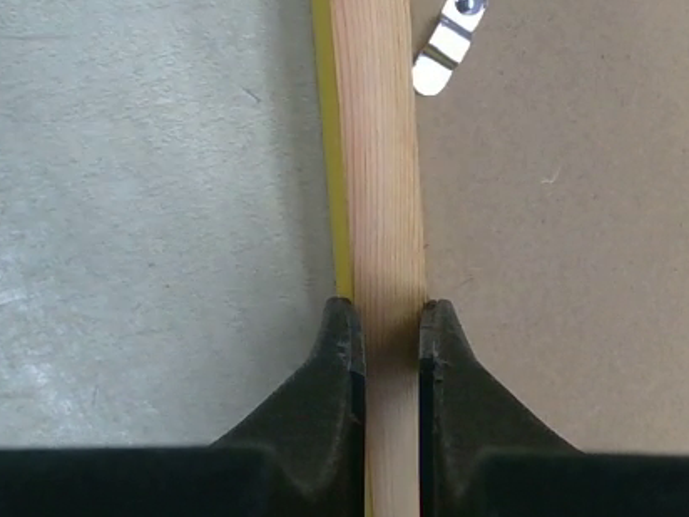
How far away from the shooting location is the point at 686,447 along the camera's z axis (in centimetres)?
18.1

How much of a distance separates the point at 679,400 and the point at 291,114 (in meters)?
0.118

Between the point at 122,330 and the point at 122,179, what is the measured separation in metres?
0.032

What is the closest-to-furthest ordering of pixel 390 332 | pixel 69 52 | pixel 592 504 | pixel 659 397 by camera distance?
pixel 592 504
pixel 390 332
pixel 69 52
pixel 659 397

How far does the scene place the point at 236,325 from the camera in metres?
0.161

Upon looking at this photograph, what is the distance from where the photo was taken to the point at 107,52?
0.143 metres

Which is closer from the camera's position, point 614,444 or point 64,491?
point 64,491

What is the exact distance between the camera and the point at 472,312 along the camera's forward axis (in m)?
0.160

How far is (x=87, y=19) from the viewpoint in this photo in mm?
141

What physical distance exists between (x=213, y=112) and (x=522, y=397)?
0.094 m

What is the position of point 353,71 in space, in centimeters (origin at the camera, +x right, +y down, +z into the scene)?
(0.2, -3.5, 13.5)

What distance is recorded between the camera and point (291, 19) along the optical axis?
0.147 meters

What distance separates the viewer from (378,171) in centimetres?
13.8

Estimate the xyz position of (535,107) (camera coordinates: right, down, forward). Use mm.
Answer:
(41, -32, 152)

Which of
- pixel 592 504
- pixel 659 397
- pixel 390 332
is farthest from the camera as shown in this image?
pixel 659 397

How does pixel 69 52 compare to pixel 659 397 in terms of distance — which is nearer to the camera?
pixel 69 52

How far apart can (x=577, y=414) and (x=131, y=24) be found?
0.131 metres

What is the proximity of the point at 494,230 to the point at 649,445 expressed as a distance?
73 millimetres

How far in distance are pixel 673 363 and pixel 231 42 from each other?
127 millimetres

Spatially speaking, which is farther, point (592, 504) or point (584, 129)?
point (584, 129)

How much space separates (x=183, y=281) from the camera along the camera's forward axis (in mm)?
157

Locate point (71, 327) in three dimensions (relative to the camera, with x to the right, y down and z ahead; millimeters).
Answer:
(-56, 14, 155)

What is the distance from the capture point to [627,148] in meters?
0.158
